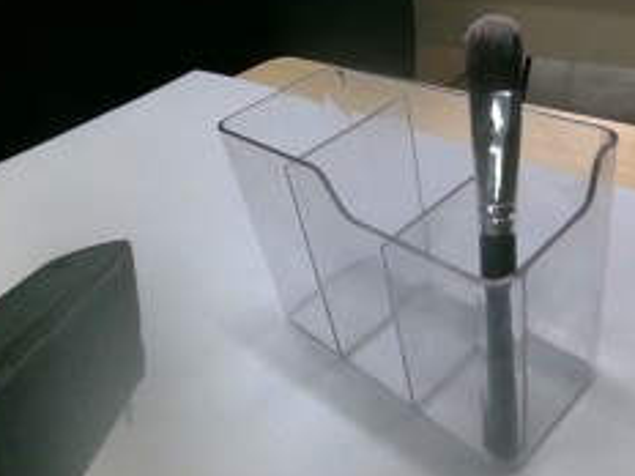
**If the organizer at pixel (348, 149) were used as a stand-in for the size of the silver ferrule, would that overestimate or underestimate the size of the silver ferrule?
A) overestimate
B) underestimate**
A

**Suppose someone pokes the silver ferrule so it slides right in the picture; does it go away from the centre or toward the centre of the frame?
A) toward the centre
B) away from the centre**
B

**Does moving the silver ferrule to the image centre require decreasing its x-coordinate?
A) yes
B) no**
A

